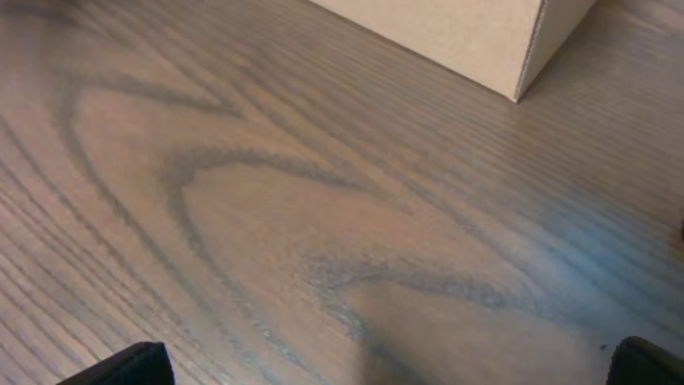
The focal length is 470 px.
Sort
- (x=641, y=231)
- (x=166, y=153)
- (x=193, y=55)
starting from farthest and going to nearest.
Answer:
(x=193, y=55)
(x=166, y=153)
(x=641, y=231)

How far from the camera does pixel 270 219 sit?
0.218 m

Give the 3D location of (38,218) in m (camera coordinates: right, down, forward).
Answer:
(-0.143, 0.012, 0.233)

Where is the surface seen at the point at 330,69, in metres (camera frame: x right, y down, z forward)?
(-0.006, -0.068, 0.262)

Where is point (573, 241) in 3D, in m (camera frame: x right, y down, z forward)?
(0.101, 0.021, 0.194)

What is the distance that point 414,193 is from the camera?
216mm

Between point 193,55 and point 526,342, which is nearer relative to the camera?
point 526,342

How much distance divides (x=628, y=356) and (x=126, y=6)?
33.1 cm

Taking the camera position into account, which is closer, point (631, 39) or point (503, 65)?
point (503, 65)

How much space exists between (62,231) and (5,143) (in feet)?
0.234

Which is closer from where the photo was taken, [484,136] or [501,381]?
[501,381]

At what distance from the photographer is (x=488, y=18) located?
0.207 metres

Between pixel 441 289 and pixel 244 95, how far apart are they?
0.148 metres

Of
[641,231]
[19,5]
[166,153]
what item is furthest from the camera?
[19,5]

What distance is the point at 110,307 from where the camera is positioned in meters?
0.205

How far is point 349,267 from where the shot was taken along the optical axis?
0.201 m

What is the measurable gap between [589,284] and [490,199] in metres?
0.055

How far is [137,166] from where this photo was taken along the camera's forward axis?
242 mm

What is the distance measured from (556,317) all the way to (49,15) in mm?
342

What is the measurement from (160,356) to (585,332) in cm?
15.5

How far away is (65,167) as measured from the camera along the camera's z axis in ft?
0.810

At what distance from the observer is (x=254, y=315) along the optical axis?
7.71 inches

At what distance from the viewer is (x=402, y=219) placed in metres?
0.210
